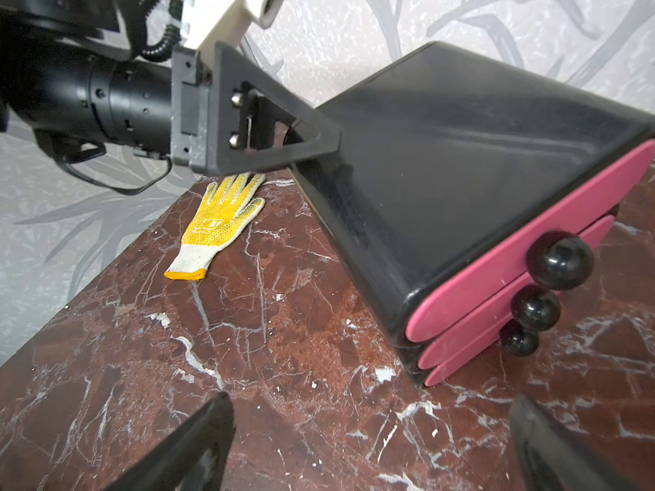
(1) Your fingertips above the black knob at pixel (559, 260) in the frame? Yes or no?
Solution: no
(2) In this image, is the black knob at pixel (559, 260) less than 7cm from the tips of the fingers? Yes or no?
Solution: no
